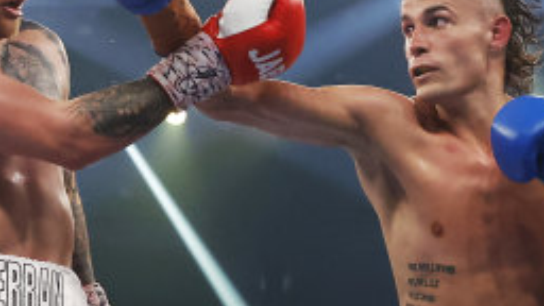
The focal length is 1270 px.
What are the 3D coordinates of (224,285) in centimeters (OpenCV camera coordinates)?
(-47, 131, 1250)

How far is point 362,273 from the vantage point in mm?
12921

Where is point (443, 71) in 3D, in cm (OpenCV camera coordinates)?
(34, -16, 253)

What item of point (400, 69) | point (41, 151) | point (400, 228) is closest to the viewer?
point (41, 151)

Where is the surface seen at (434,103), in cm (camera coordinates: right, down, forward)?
(32, -10, 255)

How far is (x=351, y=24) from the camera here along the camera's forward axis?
34.3 feet

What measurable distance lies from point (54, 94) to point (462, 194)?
0.78m

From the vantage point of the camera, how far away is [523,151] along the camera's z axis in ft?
6.91

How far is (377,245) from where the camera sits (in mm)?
12730

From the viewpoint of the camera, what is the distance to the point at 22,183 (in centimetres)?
195

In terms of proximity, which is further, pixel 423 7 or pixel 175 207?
pixel 175 207

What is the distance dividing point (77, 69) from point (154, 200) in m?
1.67

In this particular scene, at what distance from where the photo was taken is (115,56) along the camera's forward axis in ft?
36.0

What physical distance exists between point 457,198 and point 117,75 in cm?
889

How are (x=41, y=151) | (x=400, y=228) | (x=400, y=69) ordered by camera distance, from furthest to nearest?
(x=400, y=69) → (x=400, y=228) → (x=41, y=151)

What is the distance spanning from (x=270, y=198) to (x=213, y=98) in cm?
1023

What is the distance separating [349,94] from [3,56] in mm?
675

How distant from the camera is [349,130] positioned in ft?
8.02

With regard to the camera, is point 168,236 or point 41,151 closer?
point 41,151

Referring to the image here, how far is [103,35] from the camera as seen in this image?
35.2 ft

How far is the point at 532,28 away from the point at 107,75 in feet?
28.2

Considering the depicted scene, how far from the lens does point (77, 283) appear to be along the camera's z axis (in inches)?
78.5

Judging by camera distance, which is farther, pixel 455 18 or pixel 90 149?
pixel 455 18
